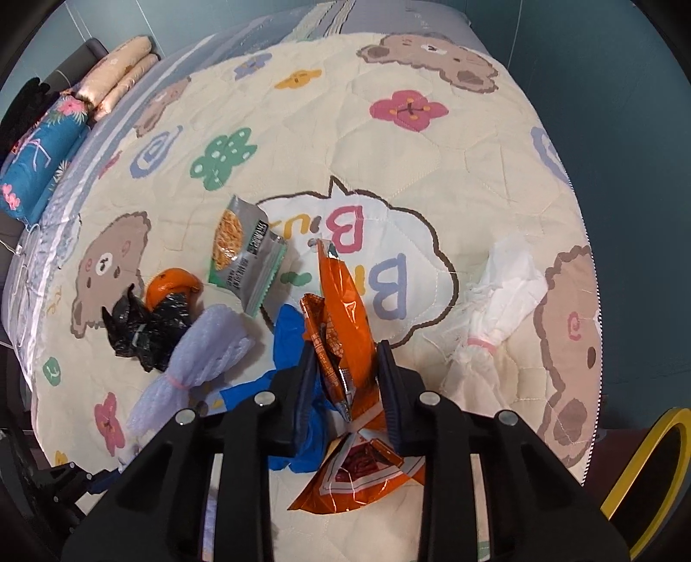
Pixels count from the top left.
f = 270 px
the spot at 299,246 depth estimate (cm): 21.8
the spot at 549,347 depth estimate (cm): 15.4
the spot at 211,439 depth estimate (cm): 6.3
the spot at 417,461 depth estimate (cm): 9.9
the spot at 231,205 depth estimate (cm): 17.9
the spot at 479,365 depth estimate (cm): 14.2
